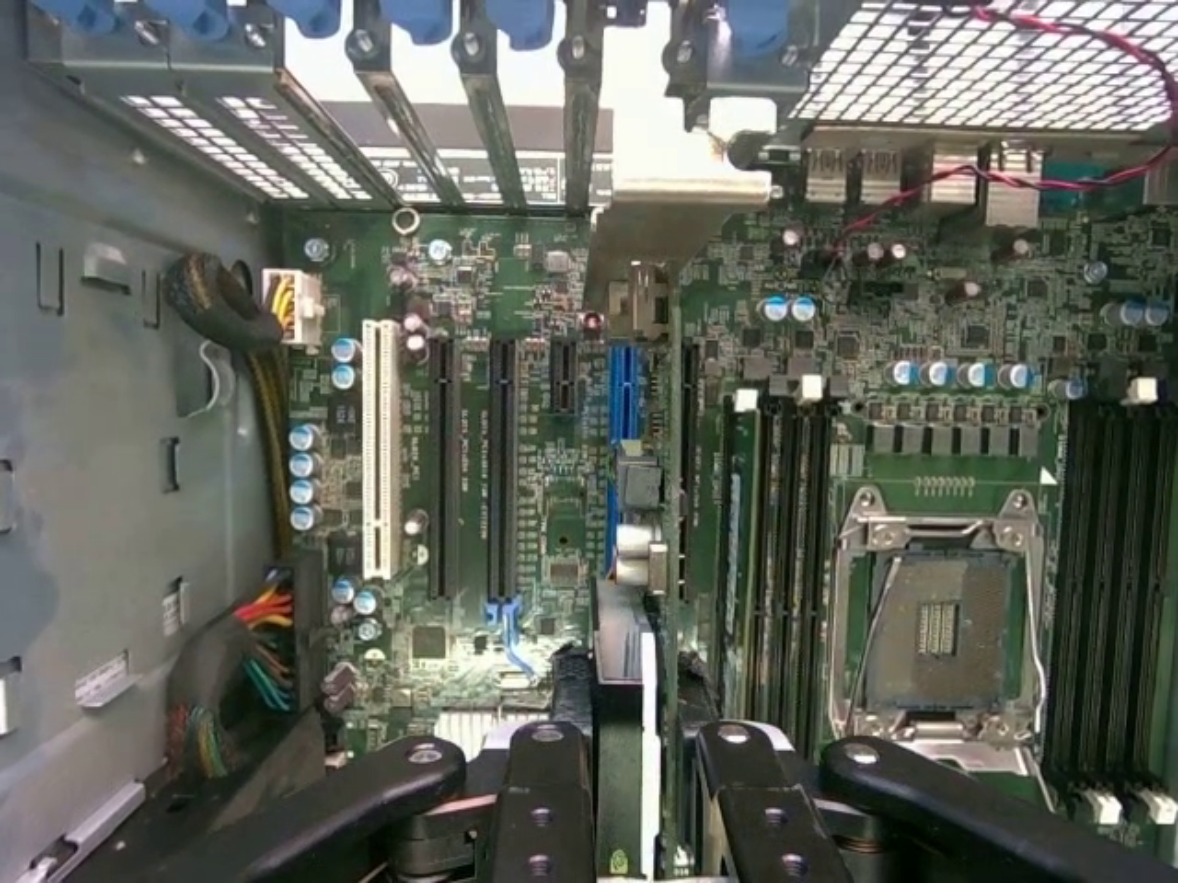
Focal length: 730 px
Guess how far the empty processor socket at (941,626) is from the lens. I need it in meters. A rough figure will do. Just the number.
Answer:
0.26
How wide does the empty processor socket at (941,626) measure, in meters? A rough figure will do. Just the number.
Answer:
0.07
